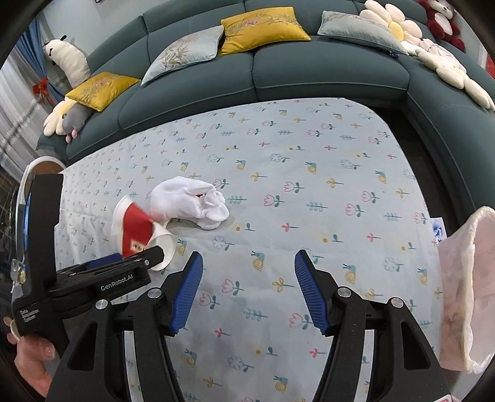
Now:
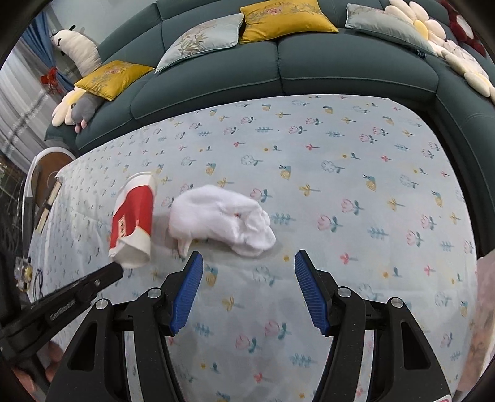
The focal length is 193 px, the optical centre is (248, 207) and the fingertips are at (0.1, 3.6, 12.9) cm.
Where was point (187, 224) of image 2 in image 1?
[162, 207]
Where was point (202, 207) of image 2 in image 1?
[173, 193]
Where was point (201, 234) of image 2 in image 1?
[173, 214]
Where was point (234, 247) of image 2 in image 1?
[199, 223]
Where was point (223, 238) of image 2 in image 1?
[189, 215]
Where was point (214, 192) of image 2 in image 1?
[182, 180]
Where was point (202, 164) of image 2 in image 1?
[177, 163]
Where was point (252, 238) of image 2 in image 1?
[210, 212]
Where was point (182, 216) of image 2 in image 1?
[159, 201]
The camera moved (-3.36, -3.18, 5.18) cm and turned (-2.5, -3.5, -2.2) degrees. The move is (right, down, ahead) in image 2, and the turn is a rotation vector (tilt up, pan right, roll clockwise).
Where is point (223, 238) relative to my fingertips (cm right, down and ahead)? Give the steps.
Match in image 1: (189, 215)
Lens distortion: small
Corrected for the turn = (189, 215) rotated by (2.5, 3.5, 2.2) degrees = (202, 205)
Parallax in y = 205 - 238 = -33 px
Pixels from centre = 205 - 207 = -2 px
Depth = (focal length * move down - pixels from centre * move ahead) / parallax = (193 * (-3.18) - (-2) * 5.18) / (-33) = (-613.74 - (-10.36)) / (-33) = -603.38 / (-33) = 18.3 cm
Right of the camera = (x - centre x) * depth / focal length = (223 - 248) * 18.3 / 193 = -2.4 cm
Down from the camera = (y - centre y) * depth / focal length = (238 - 207) * 18.3 / 193 = 2.9 cm
From the fingertips = (right, down, depth) - fingertips = (-2.4, 2.9, 18.3) - (0.1, 3.6, 12.9) = (-2.5, -0.7, 5.4) cm
Between the fingers? no
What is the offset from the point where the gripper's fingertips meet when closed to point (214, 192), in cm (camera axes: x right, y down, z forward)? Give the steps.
Match in image 1: (182, 180)
Lens distortion: too large to triangulate
Depth ~ 17.6 cm
Right of the camera = (x - centre x) * depth / focal length = (214 - 248) * 17.6 / 193 = -3.1 cm
Down from the camera = (y - centre y) * depth / focal length = (192 - 207) * 17.6 / 193 = -1.4 cm
From the fingertips = (right, down, depth) - fingertips = (-3.1, -1.4, 17.6) - (0.1, 3.6, 12.9) = (-3.2, -5.0, 4.7) cm
Between the fingers? no
